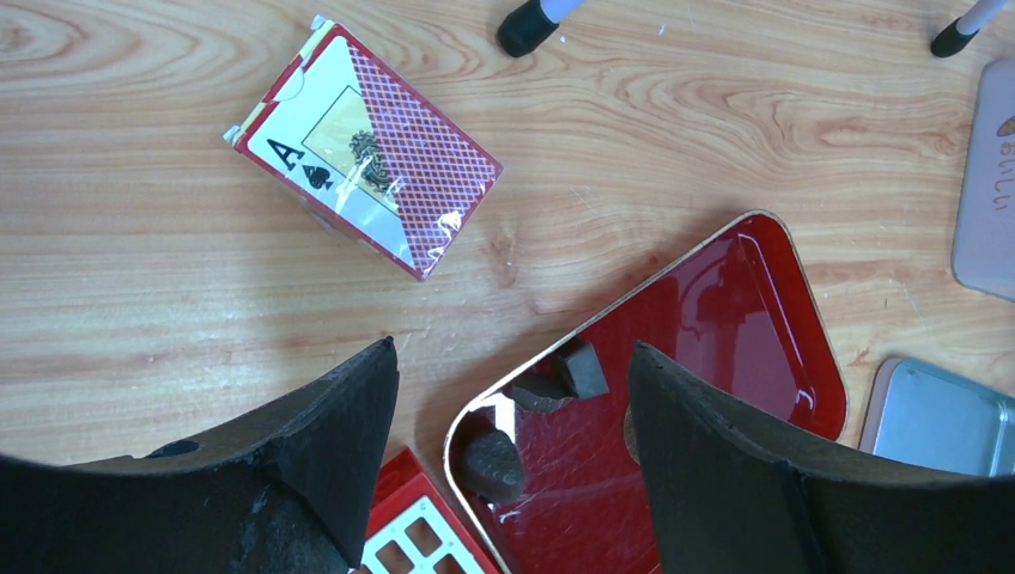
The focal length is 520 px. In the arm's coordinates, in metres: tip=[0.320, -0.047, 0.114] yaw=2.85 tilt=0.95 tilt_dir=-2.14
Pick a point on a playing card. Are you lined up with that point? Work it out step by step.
Playing card: at (393, 176)
Going straight down, the gripper lands at: (433, 328)
Gap right in the image ≈ -0.024 m
Gap up in the image ≈ 0.066 m
Image right, in the arm's axes = (cos(yaw), sin(yaw)) = (cos(2.85), sin(2.85)) = (-0.958, 0.287)
Image up, in the arm's axes = (-sin(yaw), cos(yaw)) = (-0.287, -0.958)
Move = gap right × image right + gap up × image up = -0.024 × (-0.958, 0.287) + 0.066 × (-0.287, -0.958) = (0.004, -0.070) m
Target = tip + move = (0.320, -0.047) + (0.004, -0.070) = (0.324, -0.117) m
Length of the move = √(0.004² + (-0.070)²) = 0.070 m
Lined up (within 0.02 m)? 0.070 ≥ 0.02, so no
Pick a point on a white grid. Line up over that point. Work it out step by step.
White grid: at (453, 549)
Going straight down, the gripper lands at: (433, 328)
Gap right in the image ≈ 0.003 m
Gap up in the image ≈ -0.092 m
Image right, in the arm's axes = (cos(yaw), sin(yaw)) = (cos(2.85), sin(2.85)) = (-0.958, 0.287)
Image up, in the arm's axes = (-sin(yaw), cos(yaw)) = (-0.287, -0.958)
Move = gap right × image right + gap up × image up = 0.003 × (-0.958, 0.287) + (-0.092) × (-0.287, -0.958) = (0.024, 0.089) m
Target = tip + move = (0.320, -0.047) + (0.024, 0.089) = (0.344, 0.042) m
Length of the move = √(0.024² + 0.089²) = 0.092 m
Lined up before the move (within 0.02 m)? 0.092 ≥ 0.02, so no
